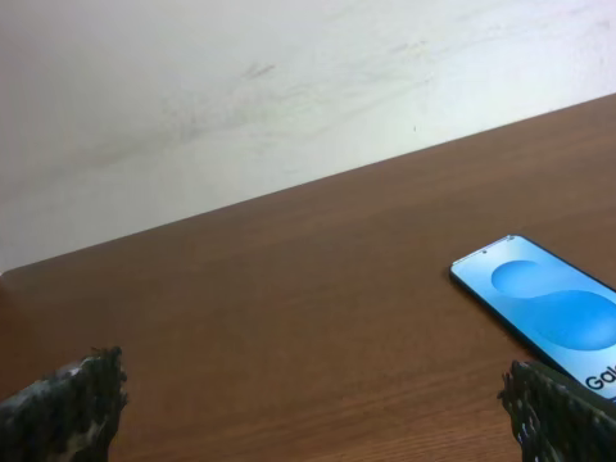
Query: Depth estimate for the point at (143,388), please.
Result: 36.4cm
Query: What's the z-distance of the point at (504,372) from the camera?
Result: 26.7cm
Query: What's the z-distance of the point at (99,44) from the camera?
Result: 54.1cm
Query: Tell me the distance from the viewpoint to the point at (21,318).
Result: 54.4cm
